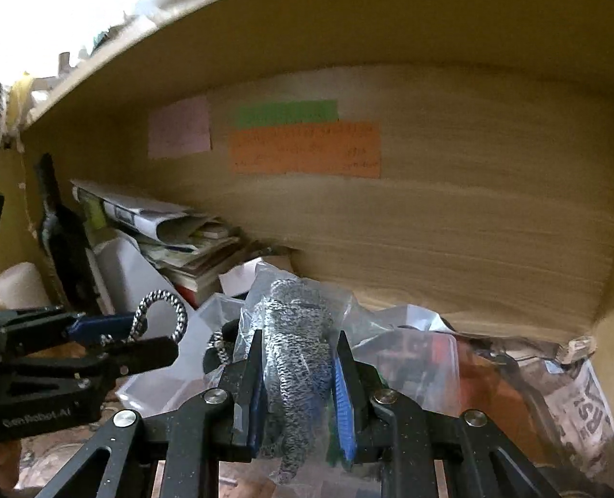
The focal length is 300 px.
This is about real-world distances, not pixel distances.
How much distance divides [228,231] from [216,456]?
1.194 feet

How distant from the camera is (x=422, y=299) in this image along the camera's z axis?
1.142 ft

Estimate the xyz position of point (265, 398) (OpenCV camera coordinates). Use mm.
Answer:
(-14, 49, 88)

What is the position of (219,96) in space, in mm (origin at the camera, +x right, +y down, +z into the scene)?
(-118, -212, 358)

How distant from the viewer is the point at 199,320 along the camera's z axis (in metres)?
0.285

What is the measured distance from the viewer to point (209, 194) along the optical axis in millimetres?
428

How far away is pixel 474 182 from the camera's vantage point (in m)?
0.275

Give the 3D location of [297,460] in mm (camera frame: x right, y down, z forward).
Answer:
(-3, 76, 88)

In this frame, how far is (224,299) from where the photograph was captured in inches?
12.27

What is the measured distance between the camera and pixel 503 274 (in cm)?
29.1

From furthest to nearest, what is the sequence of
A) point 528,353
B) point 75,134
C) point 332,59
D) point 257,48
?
point 75,134 > point 528,353 > point 332,59 > point 257,48

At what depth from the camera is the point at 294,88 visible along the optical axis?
1.035 ft

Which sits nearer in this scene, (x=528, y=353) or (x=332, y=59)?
(x=332, y=59)

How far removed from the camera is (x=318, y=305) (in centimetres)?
12.9

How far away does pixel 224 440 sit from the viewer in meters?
0.062

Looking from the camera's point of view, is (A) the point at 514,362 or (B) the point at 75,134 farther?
(B) the point at 75,134

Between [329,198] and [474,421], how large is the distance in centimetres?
31.1

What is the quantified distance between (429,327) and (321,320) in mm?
276

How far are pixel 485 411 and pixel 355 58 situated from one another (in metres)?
0.377

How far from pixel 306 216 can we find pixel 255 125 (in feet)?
0.443

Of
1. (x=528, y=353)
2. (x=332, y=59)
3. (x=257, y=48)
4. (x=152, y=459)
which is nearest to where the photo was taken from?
(x=152, y=459)

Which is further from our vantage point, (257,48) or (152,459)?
(257,48)

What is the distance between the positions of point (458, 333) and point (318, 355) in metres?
0.301
